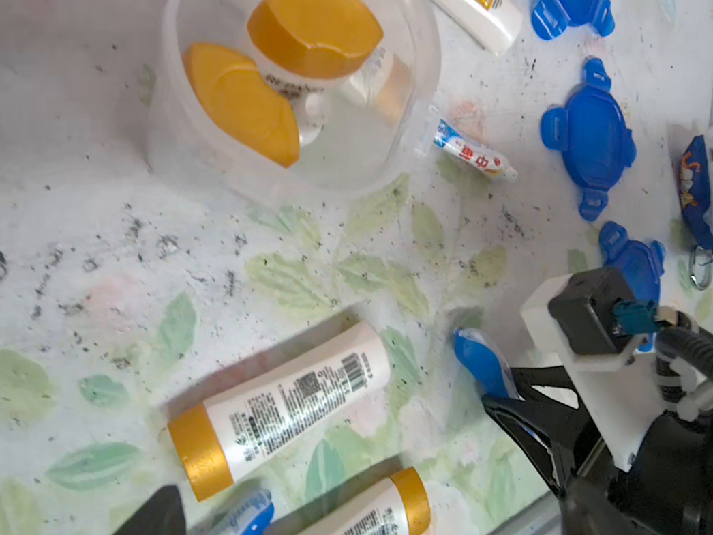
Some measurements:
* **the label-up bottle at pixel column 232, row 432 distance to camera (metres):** 0.221
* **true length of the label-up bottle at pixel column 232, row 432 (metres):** 0.112
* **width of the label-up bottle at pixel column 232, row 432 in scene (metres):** 0.034
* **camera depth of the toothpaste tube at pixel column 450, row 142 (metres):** 0.299
